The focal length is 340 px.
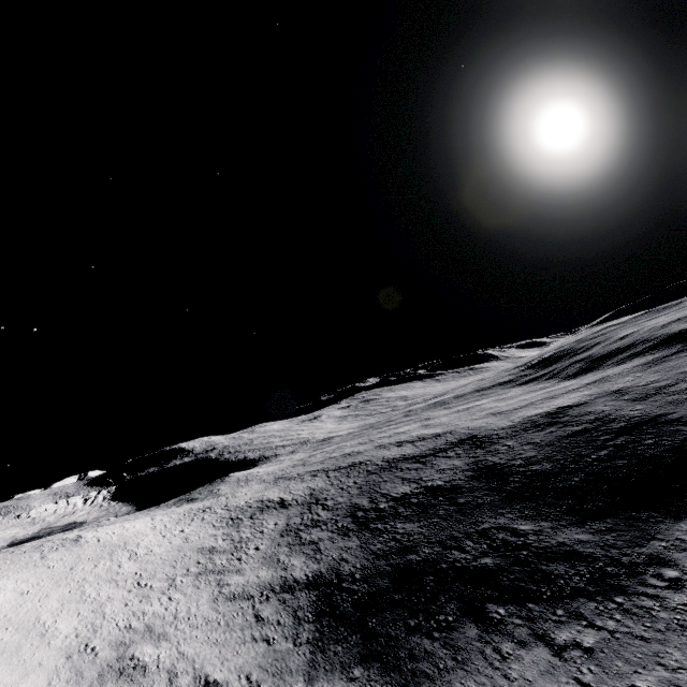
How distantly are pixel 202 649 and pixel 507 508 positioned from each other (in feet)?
121

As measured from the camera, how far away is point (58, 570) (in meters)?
48.7

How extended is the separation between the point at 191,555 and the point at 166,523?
18.7 meters

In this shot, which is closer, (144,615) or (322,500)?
(144,615)

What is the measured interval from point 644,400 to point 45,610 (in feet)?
285

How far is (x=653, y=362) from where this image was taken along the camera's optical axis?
76.2 meters

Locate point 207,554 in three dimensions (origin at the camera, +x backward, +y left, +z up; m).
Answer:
(-54.16, 21.41, -33.26)

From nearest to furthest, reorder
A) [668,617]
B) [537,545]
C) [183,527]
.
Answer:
[668,617] → [537,545] → [183,527]

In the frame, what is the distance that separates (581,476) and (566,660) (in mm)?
25124

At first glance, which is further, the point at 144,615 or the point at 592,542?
the point at 144,615

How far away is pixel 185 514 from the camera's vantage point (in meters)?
74.4

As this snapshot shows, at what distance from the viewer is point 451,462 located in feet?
213

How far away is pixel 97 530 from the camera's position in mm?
64312

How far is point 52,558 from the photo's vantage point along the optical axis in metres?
51.8

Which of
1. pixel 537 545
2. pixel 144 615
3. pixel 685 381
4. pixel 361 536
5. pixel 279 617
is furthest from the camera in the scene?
pixel 685 381

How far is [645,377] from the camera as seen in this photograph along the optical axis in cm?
6688

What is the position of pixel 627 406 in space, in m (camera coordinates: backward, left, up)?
(-55.34, -45.75, -10.12)

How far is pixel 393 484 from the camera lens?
64.3 meters

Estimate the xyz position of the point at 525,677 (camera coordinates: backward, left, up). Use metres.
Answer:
(-22.34, -11.84, -21.75)

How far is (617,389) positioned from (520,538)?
157ft

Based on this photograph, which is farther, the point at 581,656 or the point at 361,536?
the point at 361,536

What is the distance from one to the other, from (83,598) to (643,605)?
58.7 m

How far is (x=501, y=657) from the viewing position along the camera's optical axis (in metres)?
24.6
